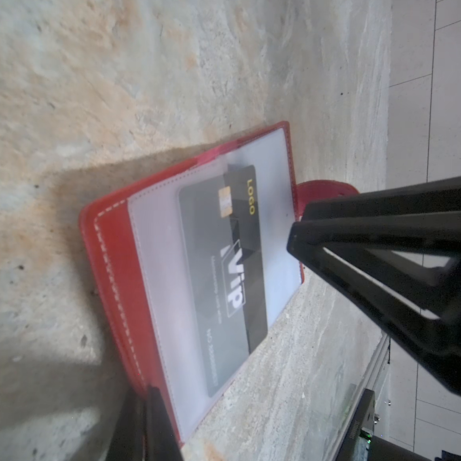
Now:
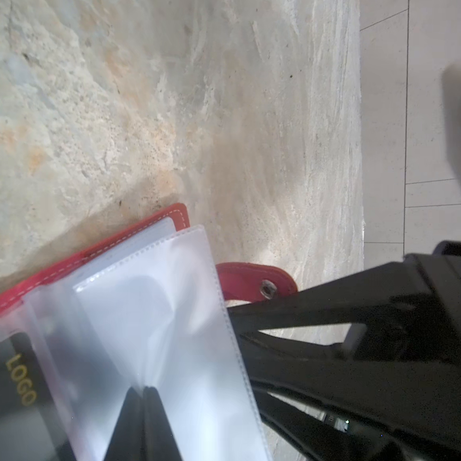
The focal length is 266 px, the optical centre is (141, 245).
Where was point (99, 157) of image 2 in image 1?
[223, 83]
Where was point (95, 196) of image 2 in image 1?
[217, 111]
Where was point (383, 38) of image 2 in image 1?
[408, 95]
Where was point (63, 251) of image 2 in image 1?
[195, 140]
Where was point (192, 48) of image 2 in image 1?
[283, 34]
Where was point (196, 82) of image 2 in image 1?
[283, 62]
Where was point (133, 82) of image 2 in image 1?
[247, 39]
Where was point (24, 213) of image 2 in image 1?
[178, 97]
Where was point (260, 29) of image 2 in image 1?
[325, 44]
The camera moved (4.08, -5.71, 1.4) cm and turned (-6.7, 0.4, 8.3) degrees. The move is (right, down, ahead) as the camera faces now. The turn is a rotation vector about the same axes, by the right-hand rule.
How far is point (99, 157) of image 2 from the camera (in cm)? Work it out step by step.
Match in image 1: (223, 83)
Lens distortion: small, but non-square pixels can throw off triangulation
Depth ~ 9.8 cm
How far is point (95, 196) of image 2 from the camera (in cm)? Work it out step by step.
Match in image 1: (217, 111)
Lens distortion: small, but non-square pixels can throw off triangulation
Depth ~ 9.7 cm
